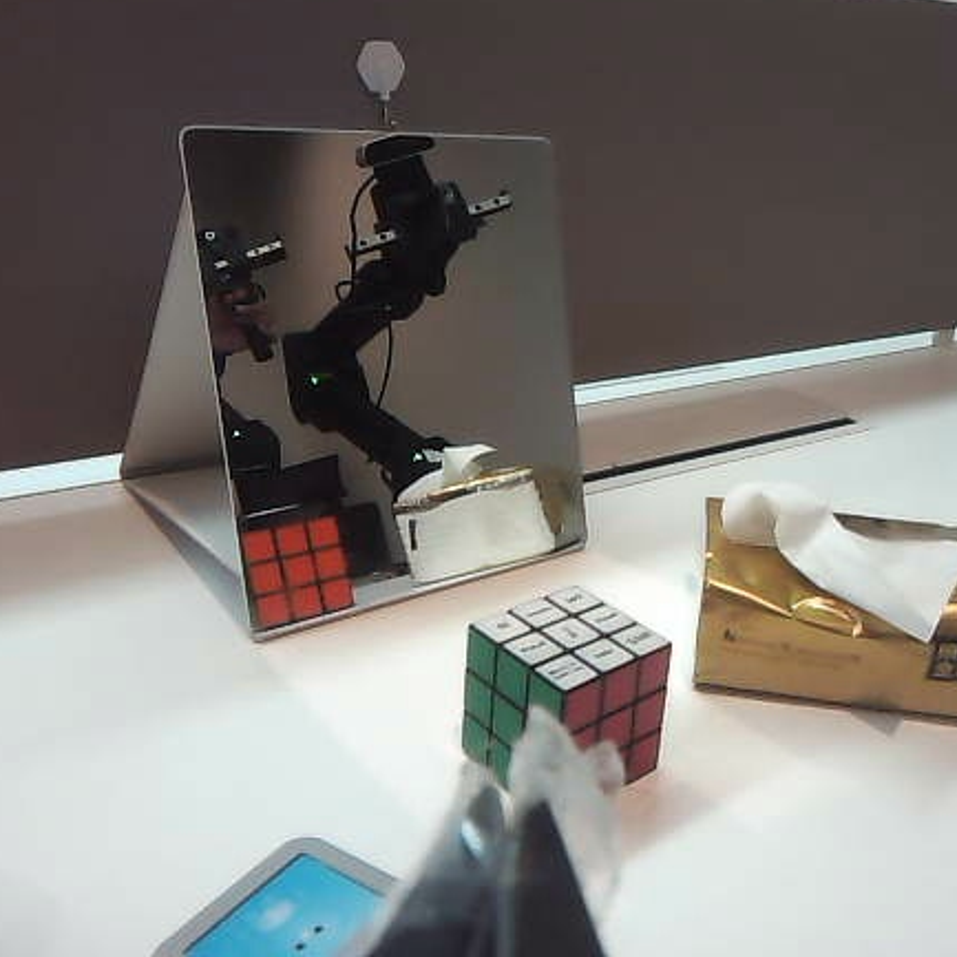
Input: How far would my fingertips travel in a straight line to get to the cube @ x=569, y=679, in cm?
Output: 26.3
Input: left or right for the tissue box @ x=852, y=628
Output: right
Input: Euclidean distance, fingertips → the ID card @ x=288, y=916, in cm?
Output: 26.6
Input: Along the direction of approach, how far does the tissue box @ x=852, y=628 lie ahead of the tips, in cm?
Output: 27.5
